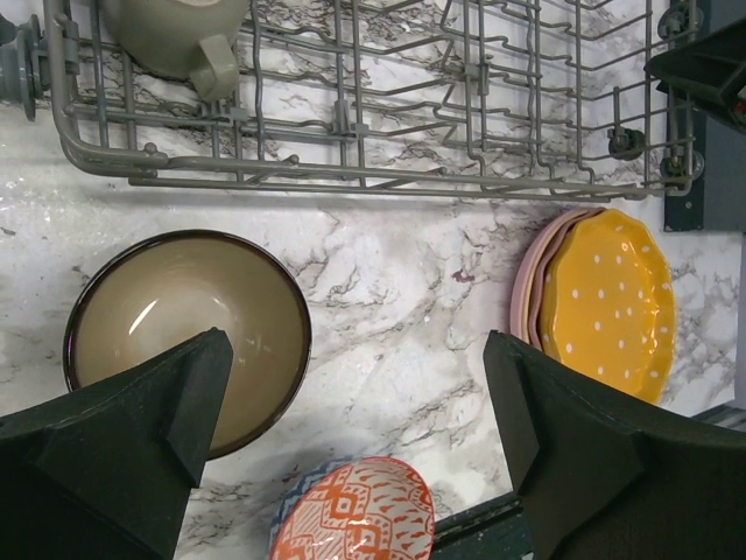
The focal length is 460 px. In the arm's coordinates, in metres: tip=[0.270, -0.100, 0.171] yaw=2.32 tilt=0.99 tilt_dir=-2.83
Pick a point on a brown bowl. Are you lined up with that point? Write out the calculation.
Brown bowl: pixel (177, 285)
Going straight down, the gripper lands at: (234, 314)
Offset right in the image ≈ -0.030 m
Offset up in the image ≈ 0.017 m
Image right, in the arm's axes = (cos(yaw), sin(yaw)) = (cos(2.32), sin(2.32)) = (-0.681, 0.732)
Image up, in the arm's axes = (-sin(yaw), cos(yaw)) = (-0.732, -0.681)
Move = offset right × image right + offset up × image up = -0.030 × (-0.681, 0.732) + 0.017 × (-0.732, -0.681) = (0.008, -0.034) m
Goal = tip + move = (0.270, -0.100) + (0.008, -0.034) = (0.278, -0.134) m
Distance to move = √(0.008² + (-0.034)²) = 0.035 m
Lined up (within 0.02 m)? 0.035 ≥ 0.02, so no
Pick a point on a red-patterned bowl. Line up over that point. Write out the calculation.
Red-patterned bowl: pixel (368, 512)
Going straight down, the gripper lands at: (234, 314)
Offset right in the image ≈ 0.097 m
Offset up in the image ≈ -0.149 m
Image right, in the arm's axes = (cos(yaw), sin(yaw)) = (cos(2.32), sin(2.32)) = (-0.681, 0.732)
Image up, in the arm's axes = (-sin(yaw), cos(yaw)) = (-0.732, -0.681)
Move = offset right × image right + offset up × image up = 0.097 × (-0.681, 0.732) + (-0.149) × (-0.732, -0.681) = (0.043, 0.172) m
Goal = tip + move = (0.270, -0.100) + (0.043, 0.172) = (0.313, 0.072) m
Distance to move = √(0.043² + 0.172²) = 0.177 m
Lined up before moving (within 0.02 m)? 0.177 ≥ 0.02, so no
